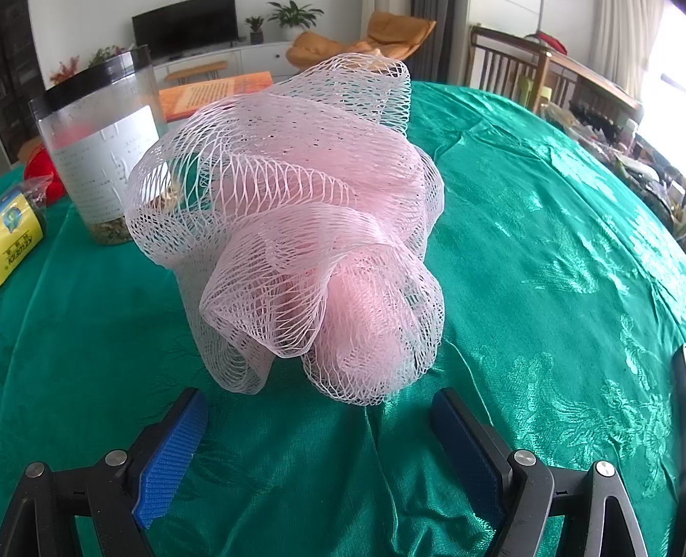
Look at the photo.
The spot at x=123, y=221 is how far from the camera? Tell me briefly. Roughly 165 mm from the viewpoint.
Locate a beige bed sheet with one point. I can't spot any beige bed sheet.
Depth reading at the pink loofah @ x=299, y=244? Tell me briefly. 79 mm or so.
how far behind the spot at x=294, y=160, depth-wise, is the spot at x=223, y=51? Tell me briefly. About 1847 mm.
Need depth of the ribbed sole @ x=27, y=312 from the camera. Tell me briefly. I don't see the ribbed sole anywhere in the frame.
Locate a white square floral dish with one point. No white square floral dish in view, so I can't say.
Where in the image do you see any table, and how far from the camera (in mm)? x=552, y=223, 209 mm
